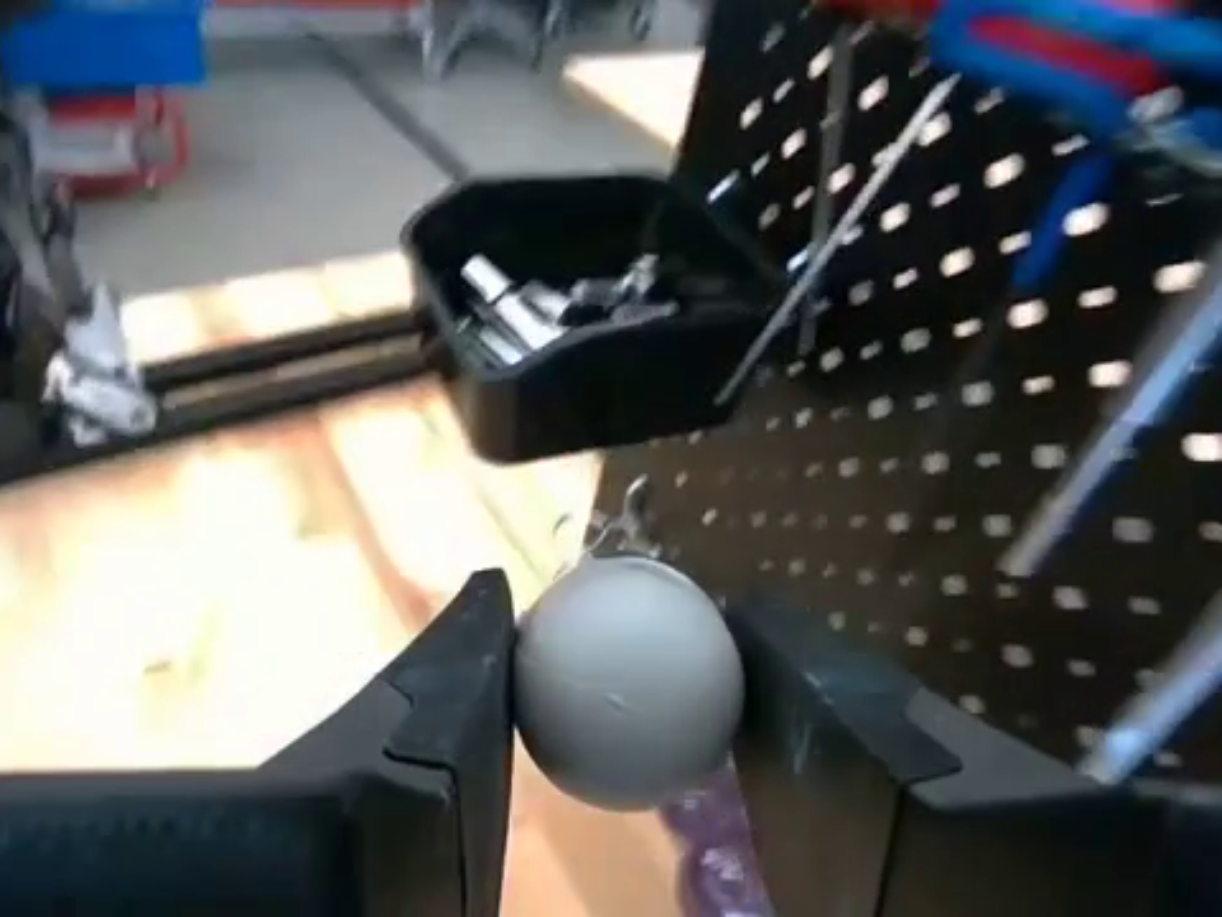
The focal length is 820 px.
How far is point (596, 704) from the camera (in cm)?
8.4
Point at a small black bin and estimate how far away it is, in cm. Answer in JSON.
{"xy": [581, 332], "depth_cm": 23.2}
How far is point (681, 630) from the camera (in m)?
0.087
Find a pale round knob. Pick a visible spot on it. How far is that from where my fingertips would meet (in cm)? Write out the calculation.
Where the fingertips would meet: at (624, 603), depth ≈ 10.9 cm
Pale round knob: at (625, 681), depth ≈ 8.4 cm
Ahead = object depth − fingertip depth = 8.4 − 10.9 = -2.5 cm
Right of the fingertips ≈ -0.2 cm
Down from the fingertips ≈ 0.4 cm
Distance = √(ahead² + right² + down²) = √((-2.5)² + (-0.2)² + 0.4²) = 2.5 cm
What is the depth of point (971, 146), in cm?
19.7
